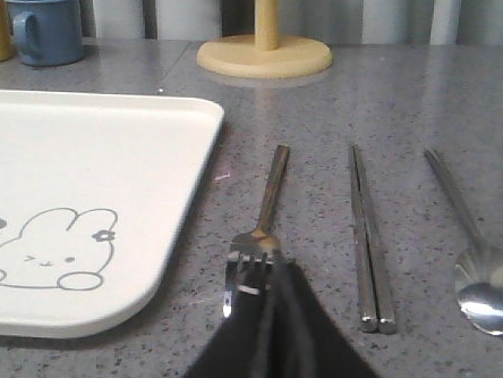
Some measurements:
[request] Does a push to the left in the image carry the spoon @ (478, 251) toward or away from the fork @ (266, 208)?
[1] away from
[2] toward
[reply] [2]
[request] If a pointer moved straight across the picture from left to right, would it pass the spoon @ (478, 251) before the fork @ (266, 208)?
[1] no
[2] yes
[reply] [1]
